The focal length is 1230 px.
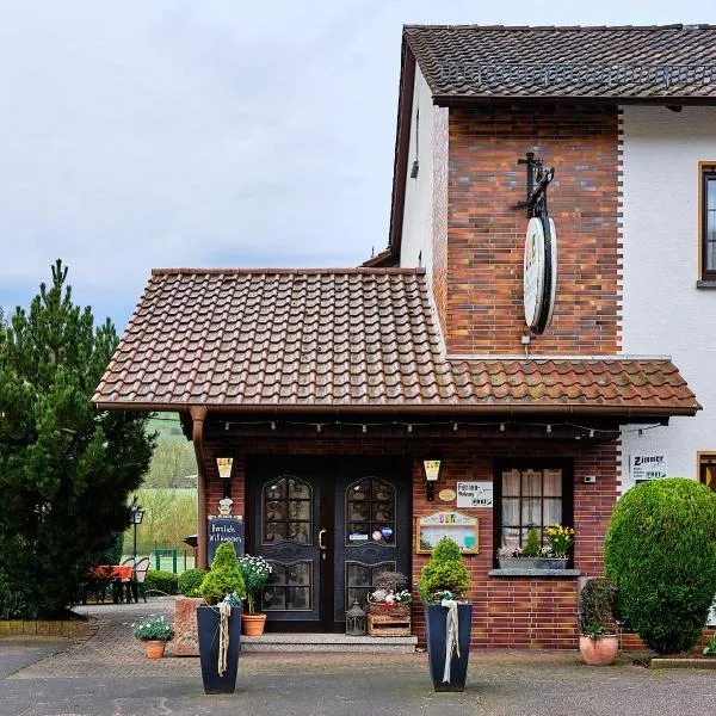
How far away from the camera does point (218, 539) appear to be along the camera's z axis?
1428 centimetres

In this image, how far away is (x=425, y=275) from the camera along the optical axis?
663 inches

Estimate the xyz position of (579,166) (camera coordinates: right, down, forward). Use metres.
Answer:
(2.61, -2.26, 14.59)

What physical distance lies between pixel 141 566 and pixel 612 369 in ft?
50.5

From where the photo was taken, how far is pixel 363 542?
47.9ft

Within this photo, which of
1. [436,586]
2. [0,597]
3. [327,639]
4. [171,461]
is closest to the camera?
[436,586]

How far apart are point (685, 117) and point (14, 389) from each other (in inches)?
359

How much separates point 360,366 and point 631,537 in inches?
144

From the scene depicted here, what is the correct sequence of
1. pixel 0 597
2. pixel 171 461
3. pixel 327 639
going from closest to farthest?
pixel 327 639
pixel 0 597
pixel 171 461

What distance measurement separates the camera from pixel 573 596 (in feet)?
46.6

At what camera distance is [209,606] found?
38.1ft

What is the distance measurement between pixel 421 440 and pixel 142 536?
38.9m

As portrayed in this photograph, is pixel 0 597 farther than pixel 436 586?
Yes

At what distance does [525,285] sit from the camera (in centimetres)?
1421

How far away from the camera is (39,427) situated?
15883 millimetres

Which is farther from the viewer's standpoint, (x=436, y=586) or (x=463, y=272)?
(x=463, y=272)

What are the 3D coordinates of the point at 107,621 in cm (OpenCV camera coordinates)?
(-365, 384, 1803)

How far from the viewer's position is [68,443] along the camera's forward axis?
53.1 feet

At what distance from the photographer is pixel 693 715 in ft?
34.4

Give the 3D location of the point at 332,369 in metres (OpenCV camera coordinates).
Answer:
(-0.30, 0.13, 14.27)

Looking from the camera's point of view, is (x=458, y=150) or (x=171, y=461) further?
(x=171, y=461)

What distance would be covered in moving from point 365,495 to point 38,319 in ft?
18.5

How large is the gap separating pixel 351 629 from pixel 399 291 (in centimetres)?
459
